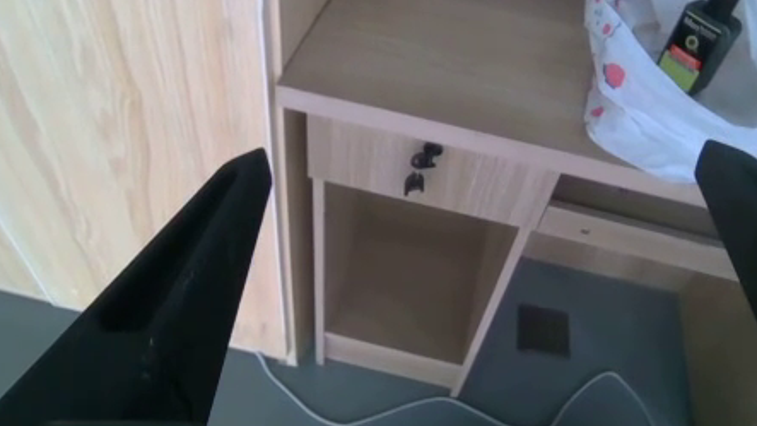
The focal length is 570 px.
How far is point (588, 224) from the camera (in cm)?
60.0
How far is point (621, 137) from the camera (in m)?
0.513
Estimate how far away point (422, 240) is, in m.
1.030
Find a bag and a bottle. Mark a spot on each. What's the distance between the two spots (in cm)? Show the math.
Bag: at (651, 125), depth ~ 49.5 cm
Bottle: at (708, 26), depth ~ 56.9 cm
Gap across the image ~ 14.0 cm
Depth gap = 56.9 - 49.5 = 7.4 cm
Straight-line distance = sqrt(gap across the image**2 + depth gap**2) = sqrt(14.0**2 + 7.4**2) = 15.8 cm
